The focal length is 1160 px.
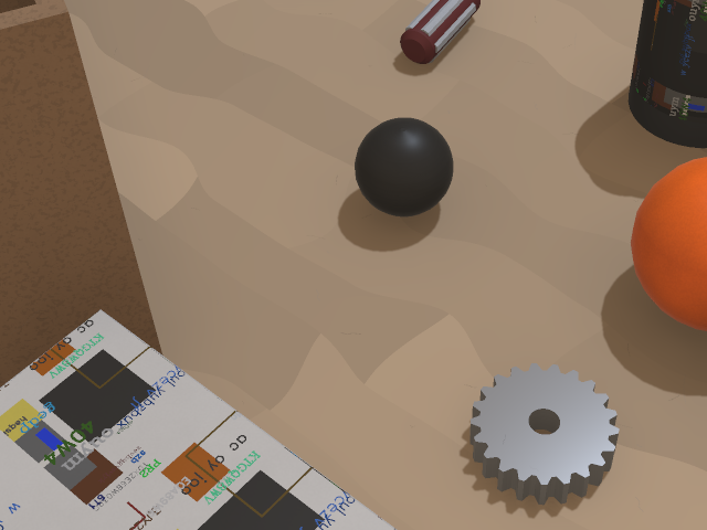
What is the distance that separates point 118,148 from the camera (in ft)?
1.816

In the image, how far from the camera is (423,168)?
0.484m

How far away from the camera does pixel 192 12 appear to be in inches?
24.59

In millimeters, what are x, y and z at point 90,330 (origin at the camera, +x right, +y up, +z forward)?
(-90, -22, 396)

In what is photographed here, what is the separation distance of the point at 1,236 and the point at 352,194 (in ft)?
0.598

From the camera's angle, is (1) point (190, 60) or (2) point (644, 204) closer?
(2) point (644, 204)

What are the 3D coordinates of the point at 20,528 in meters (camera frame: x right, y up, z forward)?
(-0.099, -0.078, 0.346)

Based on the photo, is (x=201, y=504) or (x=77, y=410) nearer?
(x=201, y=504)

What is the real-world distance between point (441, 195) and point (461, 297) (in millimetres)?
46

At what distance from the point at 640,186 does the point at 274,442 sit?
23.7cm

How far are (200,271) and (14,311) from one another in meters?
0.102

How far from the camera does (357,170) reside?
0.498 m

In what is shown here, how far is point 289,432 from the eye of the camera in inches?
17.32

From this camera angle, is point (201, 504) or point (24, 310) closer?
point (201, 504)

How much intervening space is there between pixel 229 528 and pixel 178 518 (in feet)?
0.052

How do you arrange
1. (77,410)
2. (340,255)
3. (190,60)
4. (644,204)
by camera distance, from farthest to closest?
(190,60)
(340,255)
(644,204)
(77,410)

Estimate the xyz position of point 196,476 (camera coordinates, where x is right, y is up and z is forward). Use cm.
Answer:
(-4.8, -6.5, 35.5)

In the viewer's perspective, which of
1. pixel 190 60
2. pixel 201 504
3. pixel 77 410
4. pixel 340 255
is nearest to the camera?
pixel 201 504

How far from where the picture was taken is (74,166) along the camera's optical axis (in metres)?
0.378

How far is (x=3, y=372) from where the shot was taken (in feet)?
1.415

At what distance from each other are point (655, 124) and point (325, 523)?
28.2 cm

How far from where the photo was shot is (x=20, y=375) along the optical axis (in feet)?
1.262

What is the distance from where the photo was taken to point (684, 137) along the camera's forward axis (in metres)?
0.532
